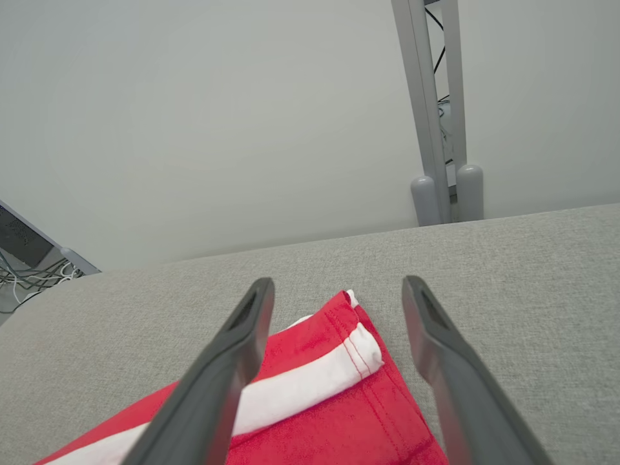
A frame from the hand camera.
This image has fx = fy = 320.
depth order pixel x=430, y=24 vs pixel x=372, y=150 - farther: Pixel x=372, y=150
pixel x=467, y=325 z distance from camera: 0.193 m
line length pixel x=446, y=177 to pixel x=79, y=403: 0.539 m
